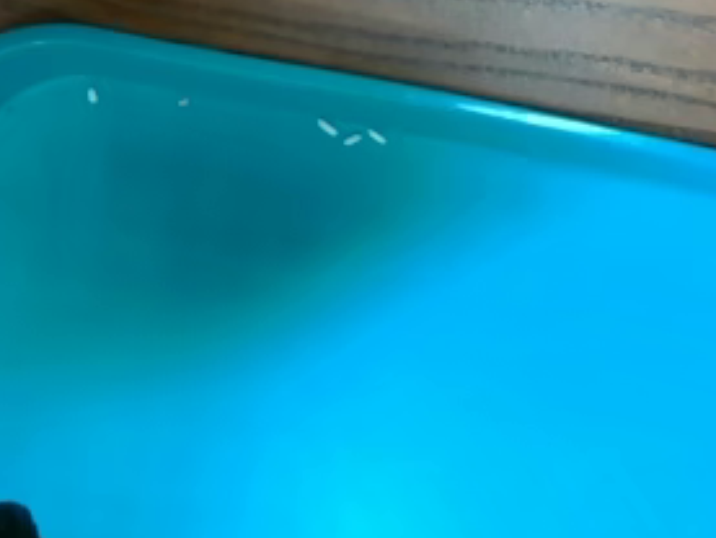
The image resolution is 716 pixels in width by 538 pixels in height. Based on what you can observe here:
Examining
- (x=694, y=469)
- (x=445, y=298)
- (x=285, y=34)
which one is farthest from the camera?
(x=694, y=469)

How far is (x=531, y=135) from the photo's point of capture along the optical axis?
237mm

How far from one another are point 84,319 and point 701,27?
20.1cm

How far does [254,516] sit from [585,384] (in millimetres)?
119

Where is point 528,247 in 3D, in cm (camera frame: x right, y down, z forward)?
(5.2, -0.7, 25.3)

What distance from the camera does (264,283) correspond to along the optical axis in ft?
0.844

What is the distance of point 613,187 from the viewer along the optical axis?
9.71 inches

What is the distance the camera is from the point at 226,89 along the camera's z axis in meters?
0.237

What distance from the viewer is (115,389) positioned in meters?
0.270

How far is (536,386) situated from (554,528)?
0.190 ft

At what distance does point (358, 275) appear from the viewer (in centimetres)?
25.7

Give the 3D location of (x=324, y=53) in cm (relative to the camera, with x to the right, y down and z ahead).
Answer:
(-0.9, -6.0, 23.4)

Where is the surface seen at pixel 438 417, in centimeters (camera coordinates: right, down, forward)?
(2.7, 4.8, 27.4)

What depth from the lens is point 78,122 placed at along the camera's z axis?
24.0cm

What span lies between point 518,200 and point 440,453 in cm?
9.0

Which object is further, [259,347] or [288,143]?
[259,347]

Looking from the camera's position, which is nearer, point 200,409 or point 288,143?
point 288,143

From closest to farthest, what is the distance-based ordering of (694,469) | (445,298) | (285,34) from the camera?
(285,34), (445,298), (694,469)

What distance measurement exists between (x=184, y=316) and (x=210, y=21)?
8.8 centimetres

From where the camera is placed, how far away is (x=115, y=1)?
22.9 cm

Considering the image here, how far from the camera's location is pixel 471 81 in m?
0.236

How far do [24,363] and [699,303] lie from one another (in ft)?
0.691

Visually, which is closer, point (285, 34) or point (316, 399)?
point (285, 34)
